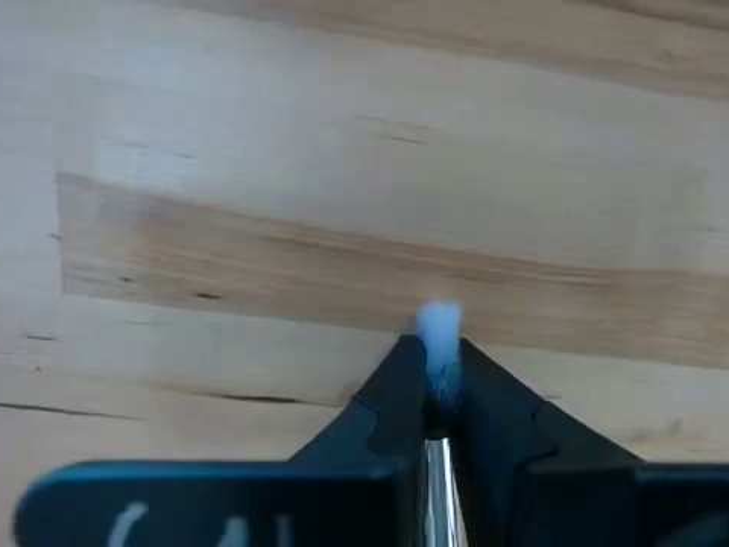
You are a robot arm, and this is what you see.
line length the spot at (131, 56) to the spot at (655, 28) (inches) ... 3.5
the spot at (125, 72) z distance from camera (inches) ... 3.3
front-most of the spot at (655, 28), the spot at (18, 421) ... spot at (655, 28)
